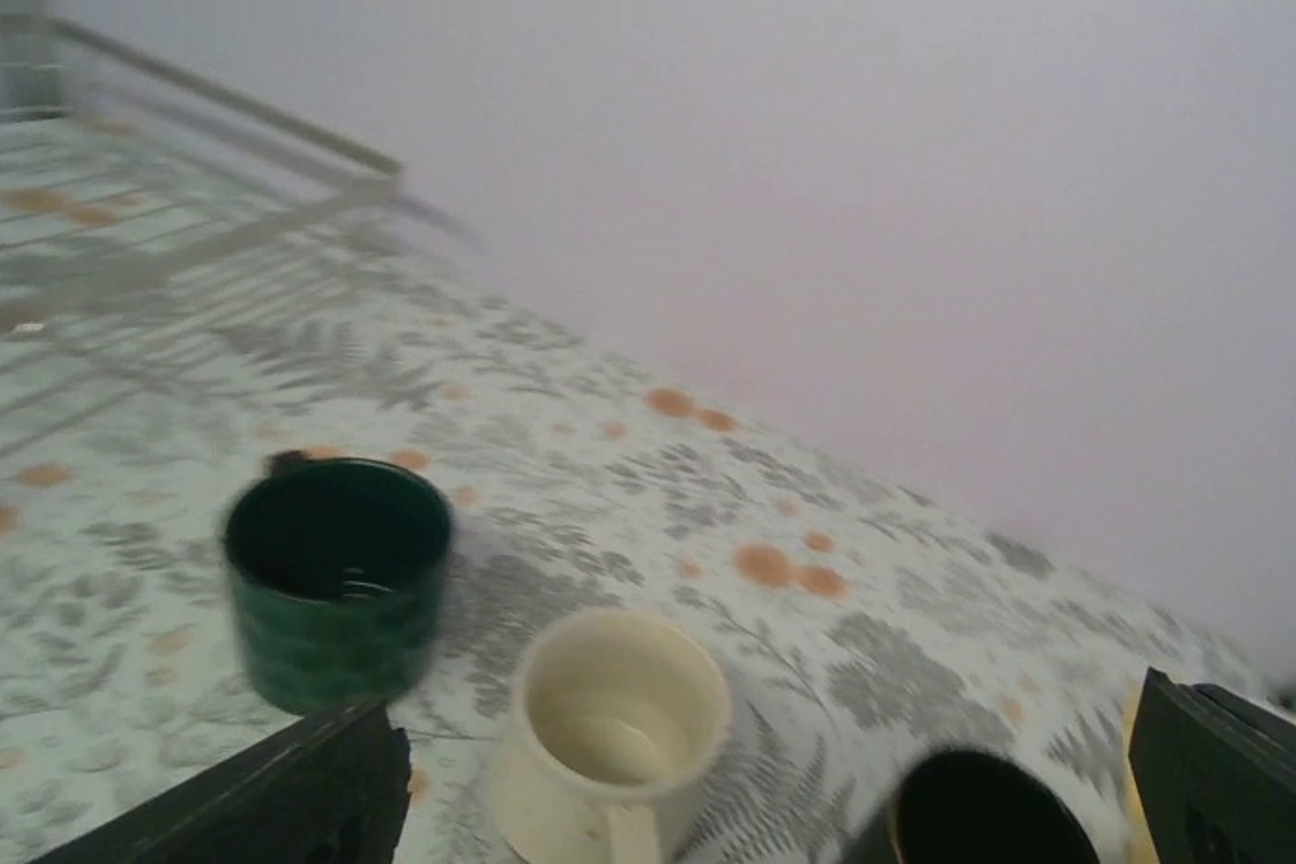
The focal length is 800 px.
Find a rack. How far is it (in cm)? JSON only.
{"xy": [148, 250], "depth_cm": 58.8}
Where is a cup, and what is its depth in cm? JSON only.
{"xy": [619, 717], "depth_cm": 39.6}
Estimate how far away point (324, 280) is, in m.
0.63
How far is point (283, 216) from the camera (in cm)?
62.5
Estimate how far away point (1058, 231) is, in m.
0.52
